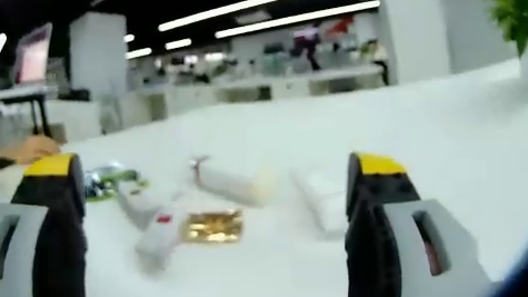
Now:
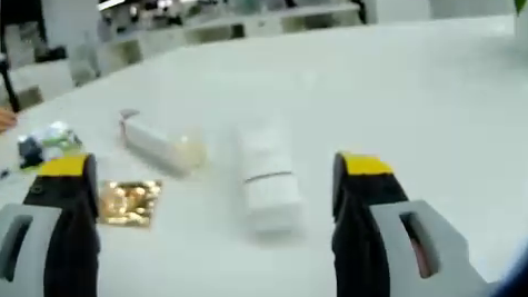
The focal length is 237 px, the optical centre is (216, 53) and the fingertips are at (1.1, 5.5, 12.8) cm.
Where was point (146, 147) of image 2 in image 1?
[223, 185]
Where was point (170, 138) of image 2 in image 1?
[249, 176]
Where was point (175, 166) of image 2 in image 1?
[252, 199]
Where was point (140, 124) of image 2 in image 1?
[217, 166]
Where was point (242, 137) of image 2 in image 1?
[304, 177]
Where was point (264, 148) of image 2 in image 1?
[324, 186]
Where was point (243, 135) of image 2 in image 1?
[304, 176]
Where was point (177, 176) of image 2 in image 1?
[253, 207]
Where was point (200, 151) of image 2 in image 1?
[271, 188]
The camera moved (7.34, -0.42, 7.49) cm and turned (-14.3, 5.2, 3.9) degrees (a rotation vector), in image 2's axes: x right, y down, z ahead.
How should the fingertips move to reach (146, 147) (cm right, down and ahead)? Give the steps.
Same point in image 1: (223, 185)
Lens distortion: too large to triangulate
Estimated depth ≈ 25.2 cm
Right of the camera ≈ -8.2 cm
Down from the camera ≈ 10.9 cm
Offset = (right, down, depth) − fingertips = (-8.2, 10.9, 25.2) − (1.1, 5.5, 12.8) = (-9.3, 5.4, 12.4) cm
If I closed now, would that point be between the fingertips? no
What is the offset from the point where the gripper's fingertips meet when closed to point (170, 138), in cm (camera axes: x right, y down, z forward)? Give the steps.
Same point in image 1: (249, 176)
Lens distortion: too large to triangulate
Estimated depth ≈ 22.8 cm
Right of the camera ≈ -4.7 cm
Down from the camera ≈ 8.7 cm
Offset = (right, down, depth) − fingertips = (-4.7, 8.7, 22.8) − (1.1, 5.5, 12.8) = (-5.8, 3.2, 10.0) cm
If I closed now, would that point be between the fingertips? no
